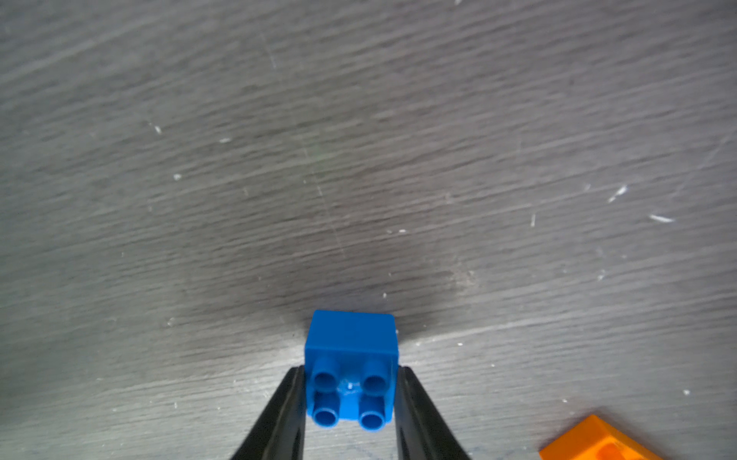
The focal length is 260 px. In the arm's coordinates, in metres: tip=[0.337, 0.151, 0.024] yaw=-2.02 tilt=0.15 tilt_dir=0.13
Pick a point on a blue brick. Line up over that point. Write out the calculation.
Blue brick: at (351, 347)
Spot straight below the gripper: (360, 378)
Offset right in the picture ≈ -0.002 m
Offset up in the picture ≈ 0.017 m
Picture right, in the arm's axes = (cos(yaw), sin(yaw)) = (cos(-2.02), sin(-2.02)) = (-0.434, -0.901)
Picture up, in the arm's axes = (-sin(yaw), cos(yaw)) = (0.901, -0.434)
Move = offset right × picture right + offset up × picture up = -0.002 × (-0.434, -0.901) + 0.017 × (0.901, -0.434) = (0.016, -0.006) m
Target = tip + move = (0.337, 0.151) + (0.016, -0.006) = (0.353, 0.145) m
Distance to move = √(0.016² + (-0.006)²) = 0.017 m
Already lined up (within 0.02 m)? 0.017 < 0.02, so yes
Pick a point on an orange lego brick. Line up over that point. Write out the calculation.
Orange lego brick: at (592, 441)
Spot straight below the gripper: (360, 378)
Offset right in the picture ≈ 0.098 m
Offset up in the picture ≈ -0.033 m
Picture right, in the arm's axes = (cos(yaw), sin(yaw)) = (cos(-2.02), sin(-2.02)) = (-0.434, -0.901)
Picture up, in the arm's axes = (-sin(yaw), cos(yaw)) = (0.901, -0.434)
Move = offset right × picture right + offset up × picture up = 0.098 × (-0.434, -0.901) + (-0.033) × (0.901, -0.434) = (-0.072, -0.074) m
Target = tip + move = (0.337, 0.151) + (-0.072, -0.074) = (0.265, 0.077) m
Distance to move = √((-0.072)² + (-0.074)²) = 0.103 m
Already lined up (within 0.02 m)? 0.103 ≥ 0.02, so no
